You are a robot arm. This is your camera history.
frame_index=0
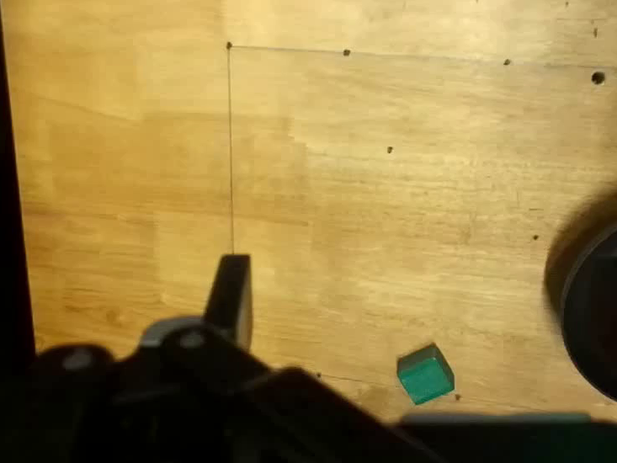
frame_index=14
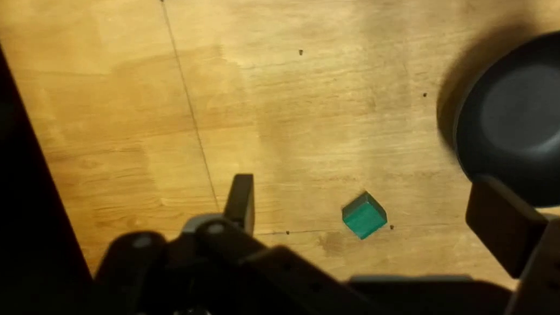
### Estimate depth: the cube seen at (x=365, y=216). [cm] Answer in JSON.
{"estimate_cm": 53.9}

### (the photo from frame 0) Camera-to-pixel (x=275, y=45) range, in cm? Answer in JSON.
{"estimate_cm": 59.7}

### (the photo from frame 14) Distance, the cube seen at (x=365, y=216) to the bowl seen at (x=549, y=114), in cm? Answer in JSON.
{"estimate_cm": 25.0}

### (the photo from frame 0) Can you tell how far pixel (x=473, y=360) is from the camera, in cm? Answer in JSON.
{"estimate_cm": 62.3}

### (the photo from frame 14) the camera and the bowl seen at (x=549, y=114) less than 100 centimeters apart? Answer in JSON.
{"estimate": true}

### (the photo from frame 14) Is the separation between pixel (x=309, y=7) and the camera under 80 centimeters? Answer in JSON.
{"estimate": true}

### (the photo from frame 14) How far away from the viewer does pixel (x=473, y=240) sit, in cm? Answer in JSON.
{"estimate_cm": 54.2}

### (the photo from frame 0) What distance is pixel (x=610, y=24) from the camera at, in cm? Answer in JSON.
{"estimate_cm": 52.0}

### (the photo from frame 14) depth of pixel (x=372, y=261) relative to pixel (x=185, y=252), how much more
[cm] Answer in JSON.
{"estimate_cm": 47.3}

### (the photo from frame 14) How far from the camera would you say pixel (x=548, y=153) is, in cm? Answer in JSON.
{"estimate_cm": 46.0}

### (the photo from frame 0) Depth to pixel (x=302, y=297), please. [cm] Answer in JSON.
{"estimate_cm": 65.3}

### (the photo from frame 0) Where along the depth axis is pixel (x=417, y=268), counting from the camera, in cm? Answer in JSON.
{"estimate_cm": 61.3}

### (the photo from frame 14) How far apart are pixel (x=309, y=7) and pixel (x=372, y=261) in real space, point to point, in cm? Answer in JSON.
{"estimate_cm": 36.6}

